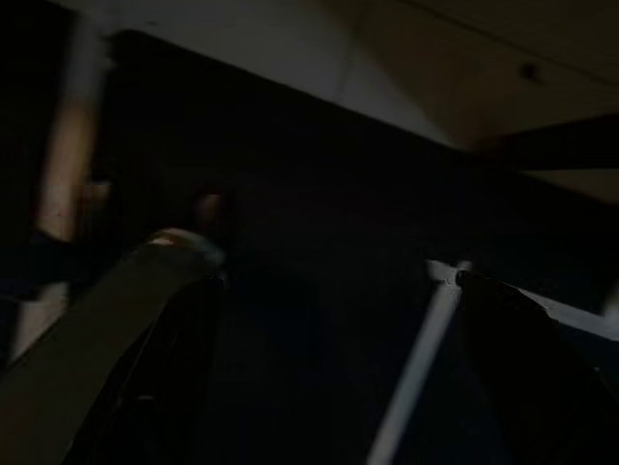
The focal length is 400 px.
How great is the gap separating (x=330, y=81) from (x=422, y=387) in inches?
20.88

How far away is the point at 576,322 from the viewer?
668 millimetres

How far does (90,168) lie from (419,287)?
558 mm

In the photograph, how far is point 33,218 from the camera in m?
0.614

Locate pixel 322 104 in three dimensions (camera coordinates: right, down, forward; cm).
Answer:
(2.0, -20.1, 61.5)

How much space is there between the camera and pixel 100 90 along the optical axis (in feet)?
1.943

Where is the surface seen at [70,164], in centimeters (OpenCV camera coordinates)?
(-37.1, -10.6, 60.6)

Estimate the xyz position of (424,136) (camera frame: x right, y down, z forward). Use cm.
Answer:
(18.6, -15.4, 63.1)

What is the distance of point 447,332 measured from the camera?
0.662 meters

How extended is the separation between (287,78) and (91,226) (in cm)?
38.7

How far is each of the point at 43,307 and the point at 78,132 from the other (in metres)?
0.285

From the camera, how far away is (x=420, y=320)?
658 mm

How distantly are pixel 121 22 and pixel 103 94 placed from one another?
4.25 inches

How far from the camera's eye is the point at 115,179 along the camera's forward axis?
2.001ft

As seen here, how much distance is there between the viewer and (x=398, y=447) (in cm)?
69.2

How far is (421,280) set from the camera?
2.129ft

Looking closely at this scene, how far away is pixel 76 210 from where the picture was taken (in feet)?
2.015

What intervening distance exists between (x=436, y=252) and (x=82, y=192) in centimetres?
57.2
